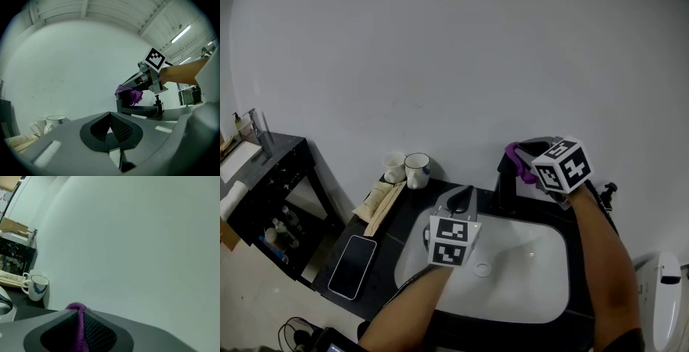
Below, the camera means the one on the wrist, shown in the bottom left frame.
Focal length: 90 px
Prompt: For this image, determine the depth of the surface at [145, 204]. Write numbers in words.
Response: one hundred fifty-four millimetres

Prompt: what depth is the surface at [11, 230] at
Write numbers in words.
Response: eight hundred eighty-one millimetres

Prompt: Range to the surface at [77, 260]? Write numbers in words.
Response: two hundred twenty-two millimetres

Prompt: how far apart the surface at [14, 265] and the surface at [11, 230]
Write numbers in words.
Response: eight hundred fifty-seven millimetres

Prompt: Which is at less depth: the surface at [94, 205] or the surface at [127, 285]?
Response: the surface at [127, 285]

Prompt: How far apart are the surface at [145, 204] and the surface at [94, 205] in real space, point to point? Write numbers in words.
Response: one hundred seventy-three millimetres

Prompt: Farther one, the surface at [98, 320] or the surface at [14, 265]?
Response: the surface at [14, 265]

